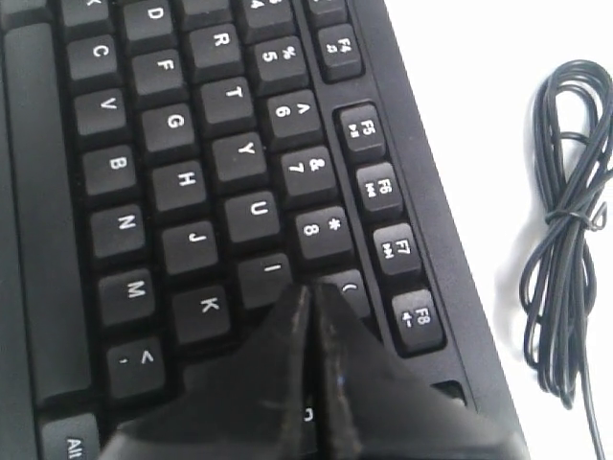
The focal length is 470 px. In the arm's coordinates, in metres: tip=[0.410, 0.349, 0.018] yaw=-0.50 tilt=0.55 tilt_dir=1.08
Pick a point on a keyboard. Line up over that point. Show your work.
Keyboard: at (207, 153)
Going straight down, the gripper lands at: (310, 341)
Error right in the image ≈ -0.032 m
Error up in the image ≈ 0.054 m
Image right, in the arm's axes = (cos(yaw), sin(yaw)) = (cos(-0.50), sin(-0.50)) = (0.878, -0.479)
Image up, in the arm's axes = (-sin(yaw), cos(yaw)) = (0.479, 0.878)
Move = error right × image right + error up × image up = -0.032 × (0.878, -0.479) + 0.054 × (0.479, 0.878) = (-0.002, 0.063) m
Goal = tip + move = (0.410, 0.349) + (-0.002, 0.063) = (0.408, 0.412) m
Length of the move = √((-0.002)² + 0.063²) = 0.063 m
Lined up to begin with (within 0.02 m)? 0.063 ≥ 0.02, so no
